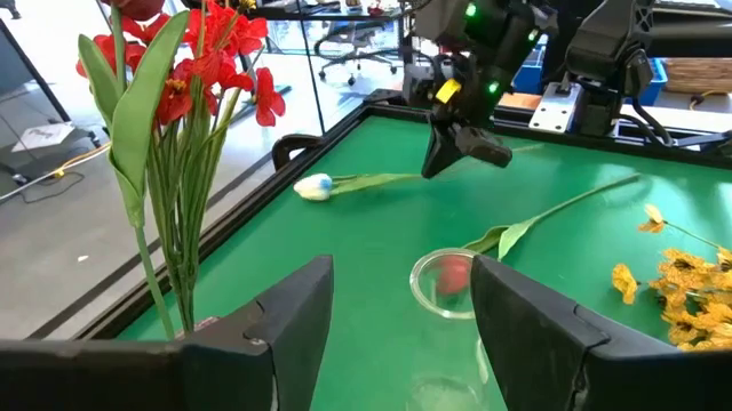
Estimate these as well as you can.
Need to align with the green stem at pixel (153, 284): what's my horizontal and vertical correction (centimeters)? left 14.4, then down 6.6
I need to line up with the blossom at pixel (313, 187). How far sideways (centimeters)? left 8.5
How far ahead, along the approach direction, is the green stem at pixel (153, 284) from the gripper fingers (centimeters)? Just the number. 10.1
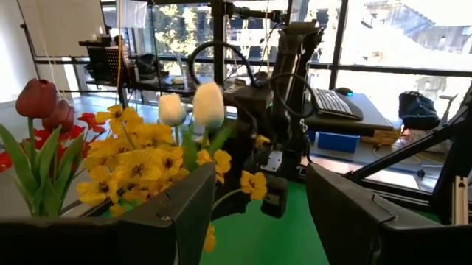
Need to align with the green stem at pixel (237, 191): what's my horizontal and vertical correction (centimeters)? left 1.2, then down 10.9
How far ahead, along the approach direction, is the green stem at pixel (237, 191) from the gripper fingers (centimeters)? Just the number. 15.5
